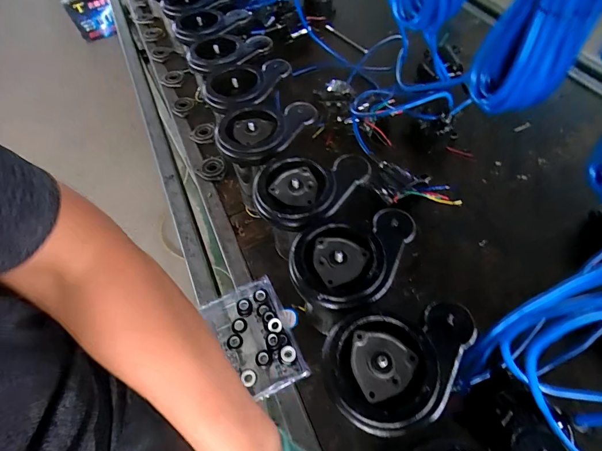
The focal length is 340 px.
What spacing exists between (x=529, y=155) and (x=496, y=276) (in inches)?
12.51

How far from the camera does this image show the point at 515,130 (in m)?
0.773

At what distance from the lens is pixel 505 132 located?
0.773m

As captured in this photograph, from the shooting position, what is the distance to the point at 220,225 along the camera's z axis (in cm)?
66.5

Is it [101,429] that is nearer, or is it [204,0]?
[101,429]

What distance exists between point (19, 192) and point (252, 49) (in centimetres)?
58.4

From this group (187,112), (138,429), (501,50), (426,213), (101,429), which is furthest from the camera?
(187,112)

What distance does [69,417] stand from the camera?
281 mm

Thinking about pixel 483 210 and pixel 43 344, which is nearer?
pixel 43 344

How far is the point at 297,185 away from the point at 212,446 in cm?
31.5

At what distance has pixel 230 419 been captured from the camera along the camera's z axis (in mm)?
289

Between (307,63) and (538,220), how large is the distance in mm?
699

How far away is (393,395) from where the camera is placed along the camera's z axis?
1.077 feet

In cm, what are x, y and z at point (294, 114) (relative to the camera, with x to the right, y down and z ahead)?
(-1.0, -18.9, 57.1)

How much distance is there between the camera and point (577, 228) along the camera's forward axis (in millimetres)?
628

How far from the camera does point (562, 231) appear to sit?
63.6 centimetres

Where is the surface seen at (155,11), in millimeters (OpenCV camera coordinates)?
(-451, -661, 1040)

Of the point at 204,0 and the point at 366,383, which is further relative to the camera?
the point at 204,0

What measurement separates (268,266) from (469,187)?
416mm

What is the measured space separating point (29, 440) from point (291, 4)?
1129 mm

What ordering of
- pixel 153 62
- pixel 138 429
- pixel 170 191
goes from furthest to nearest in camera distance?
pixel 153 62
pixel 170 191
pixel 138 429

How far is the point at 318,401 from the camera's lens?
482mm

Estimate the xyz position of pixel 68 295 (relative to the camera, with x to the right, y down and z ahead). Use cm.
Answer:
(-17.7, 5.3, 25.7)
